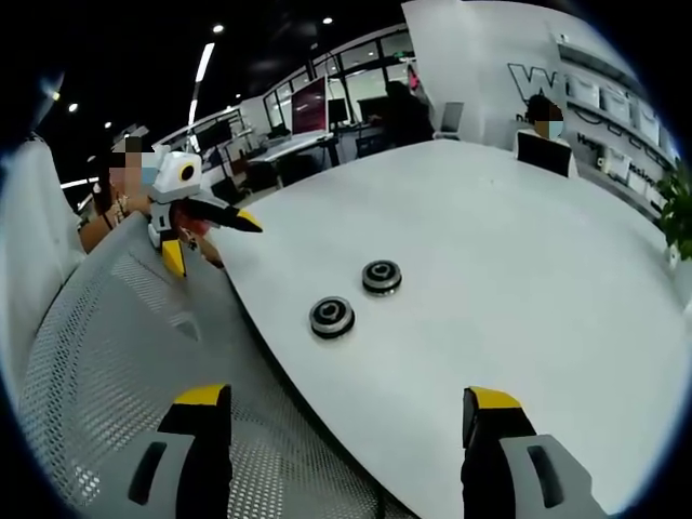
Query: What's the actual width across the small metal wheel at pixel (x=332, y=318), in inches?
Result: 1.6 inches
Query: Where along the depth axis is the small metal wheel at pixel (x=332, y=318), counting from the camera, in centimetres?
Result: 21.2 centimetres
